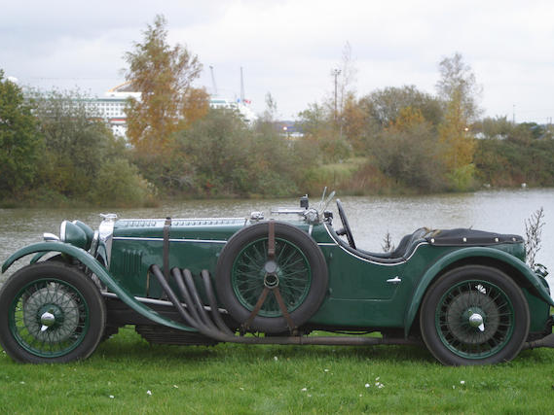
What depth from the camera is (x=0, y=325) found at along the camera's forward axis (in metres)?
4.94

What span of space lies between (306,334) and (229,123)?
103 feet

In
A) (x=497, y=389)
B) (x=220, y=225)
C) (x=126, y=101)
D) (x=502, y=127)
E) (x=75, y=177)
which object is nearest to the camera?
(x=497, y=389)

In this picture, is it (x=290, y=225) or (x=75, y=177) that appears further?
(x=75, y=177)

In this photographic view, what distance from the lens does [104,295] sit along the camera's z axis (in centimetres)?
504

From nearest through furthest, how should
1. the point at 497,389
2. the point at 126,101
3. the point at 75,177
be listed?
1. the point at 497,389
2. the point at 75,177
3. the point at 126,101

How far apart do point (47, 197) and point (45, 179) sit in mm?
1151

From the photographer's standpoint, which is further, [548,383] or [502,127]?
[502,127]

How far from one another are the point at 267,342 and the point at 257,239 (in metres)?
0.78

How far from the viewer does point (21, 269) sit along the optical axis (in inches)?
198

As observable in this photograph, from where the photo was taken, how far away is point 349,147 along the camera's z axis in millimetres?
42796

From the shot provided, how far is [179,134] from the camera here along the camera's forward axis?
35832 millimetres

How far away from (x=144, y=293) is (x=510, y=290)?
108 inches

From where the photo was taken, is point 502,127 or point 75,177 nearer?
point 75,177

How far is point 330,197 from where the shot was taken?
505 centimetres

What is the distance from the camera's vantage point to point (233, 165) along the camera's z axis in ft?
115

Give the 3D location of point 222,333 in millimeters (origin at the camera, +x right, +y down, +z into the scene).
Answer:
(-401, 931, 4884)

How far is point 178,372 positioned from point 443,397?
184cm

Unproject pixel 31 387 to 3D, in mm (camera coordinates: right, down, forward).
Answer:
(-1604, 1178, 4346)

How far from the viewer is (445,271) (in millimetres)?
5003

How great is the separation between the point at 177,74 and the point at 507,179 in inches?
949

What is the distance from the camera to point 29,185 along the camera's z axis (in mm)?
29775

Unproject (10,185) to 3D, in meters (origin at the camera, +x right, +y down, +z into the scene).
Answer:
(-11.83, -0.99, 29.47)
